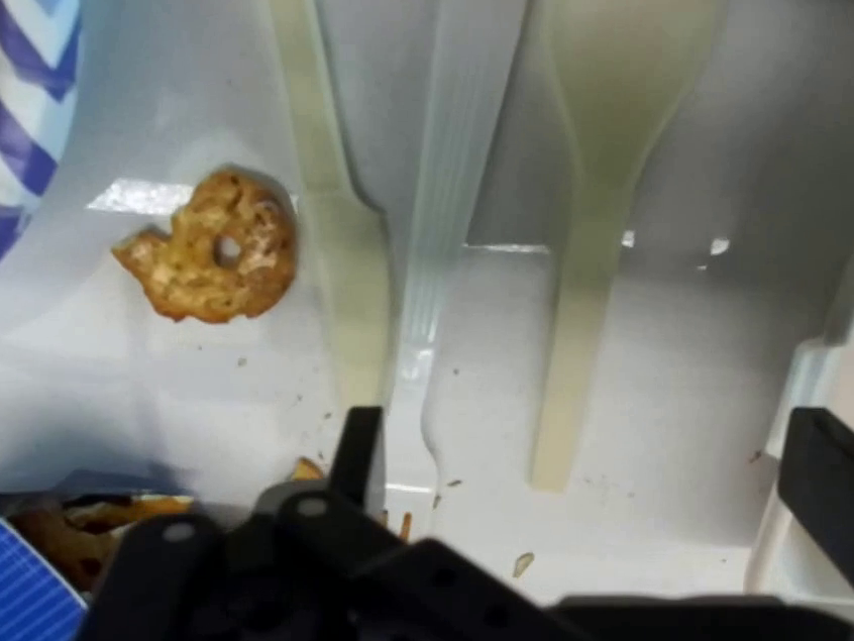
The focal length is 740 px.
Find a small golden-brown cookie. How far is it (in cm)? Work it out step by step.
Location: (205, 282)
Opposite edges: (182, 209), (261, 313)
Apparent size = √((261 − 182)² + (313 − 209)²) = 131 px
Actual size ≈ 3.0 cm
Depth = focal length × actual size / apparent size = 740 × 3.0 / 131 = 16.9 cm
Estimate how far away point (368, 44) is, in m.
0.156
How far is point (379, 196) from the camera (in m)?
0.171
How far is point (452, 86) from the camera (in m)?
0.160
